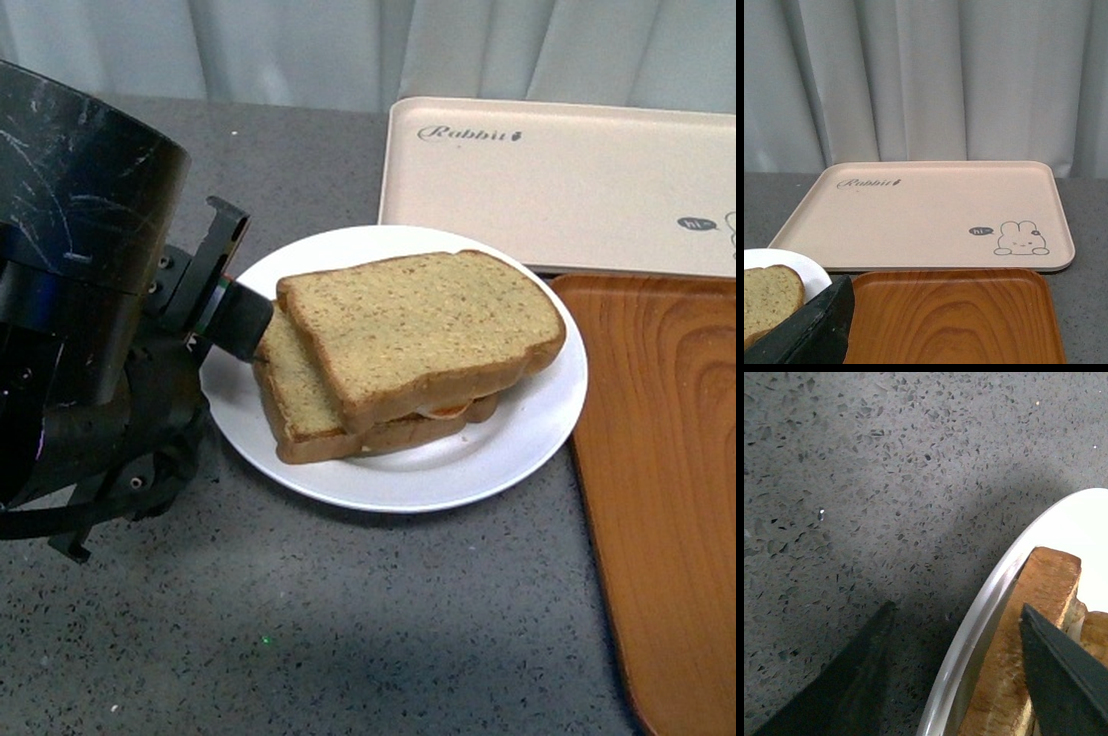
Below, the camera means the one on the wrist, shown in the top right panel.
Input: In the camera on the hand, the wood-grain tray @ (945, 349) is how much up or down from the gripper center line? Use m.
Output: 0.238m down
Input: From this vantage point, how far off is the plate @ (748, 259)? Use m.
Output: ~0.439m
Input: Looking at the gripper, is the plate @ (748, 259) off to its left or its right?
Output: left
